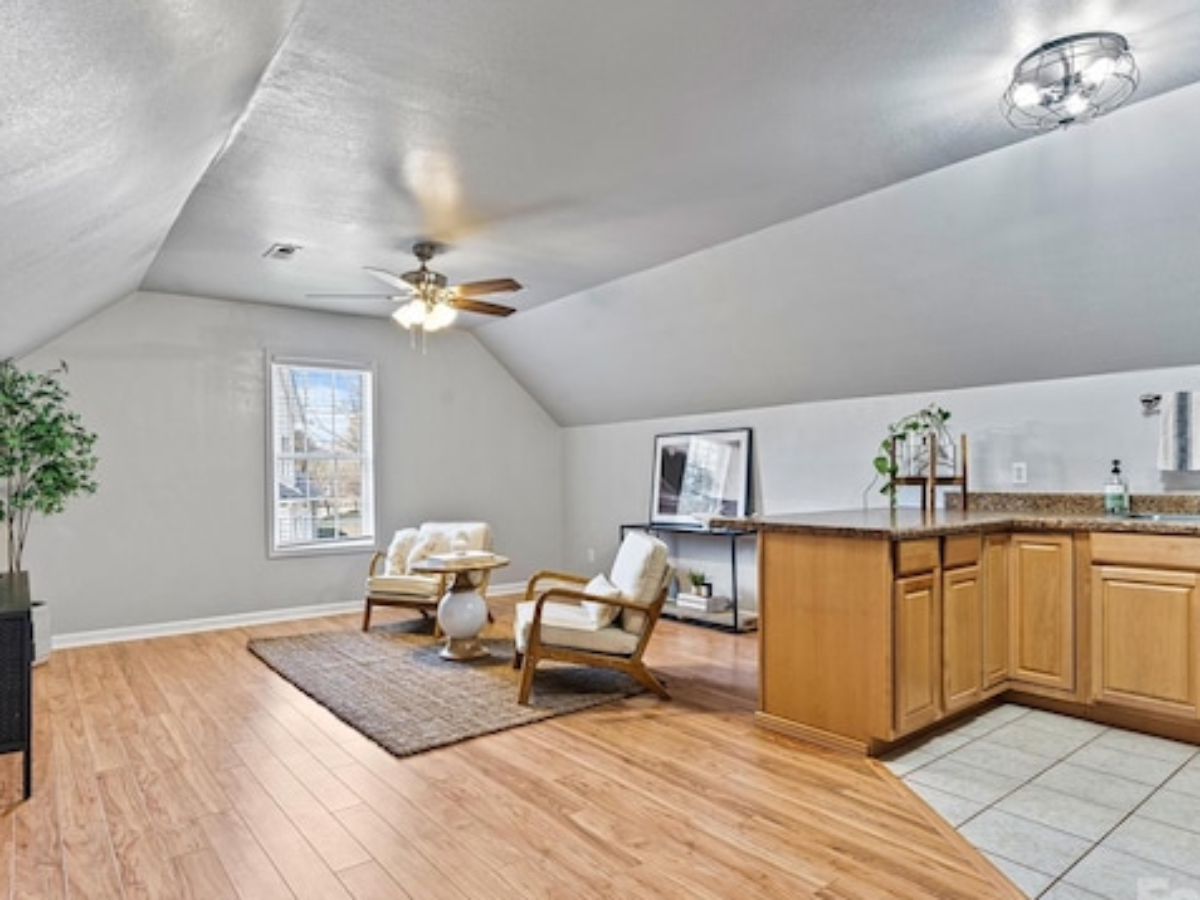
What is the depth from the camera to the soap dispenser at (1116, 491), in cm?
385.5
